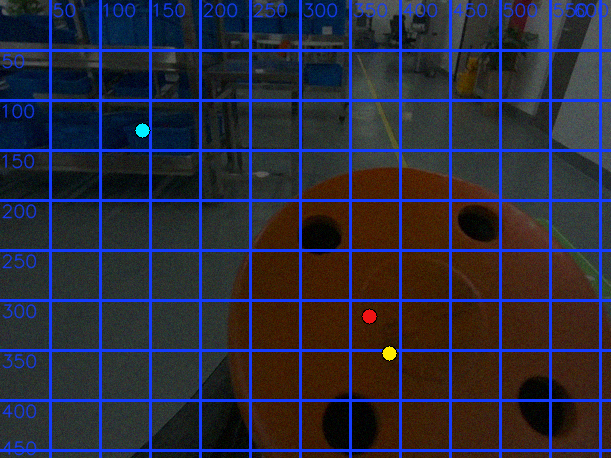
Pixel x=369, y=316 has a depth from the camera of 75 mm.
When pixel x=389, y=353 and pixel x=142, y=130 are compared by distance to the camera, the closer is pixel x=389, y=353.
